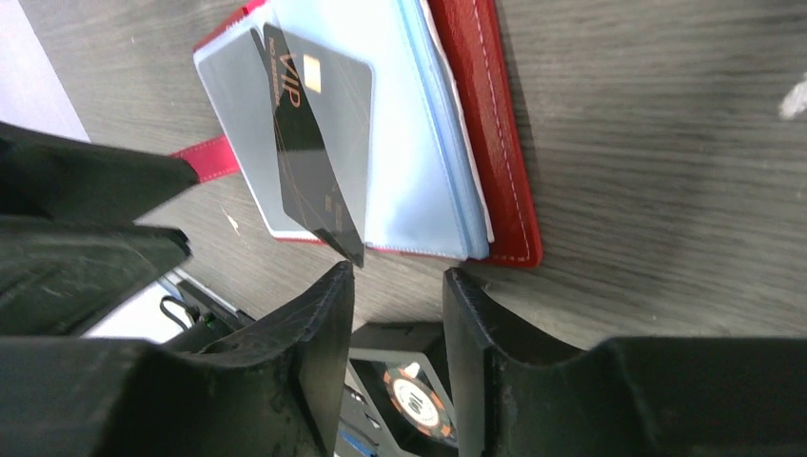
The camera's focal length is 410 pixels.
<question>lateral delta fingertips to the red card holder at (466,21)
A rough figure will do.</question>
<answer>Right by 2 cm</answer>
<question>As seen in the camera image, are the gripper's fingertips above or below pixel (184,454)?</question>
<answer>Above</answer>
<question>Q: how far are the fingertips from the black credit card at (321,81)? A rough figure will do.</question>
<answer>~7 cm</answer>
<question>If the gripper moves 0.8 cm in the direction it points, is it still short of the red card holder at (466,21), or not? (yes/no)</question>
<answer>Yes</answer>
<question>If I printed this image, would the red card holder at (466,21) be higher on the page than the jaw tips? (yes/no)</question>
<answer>Yes</answer>
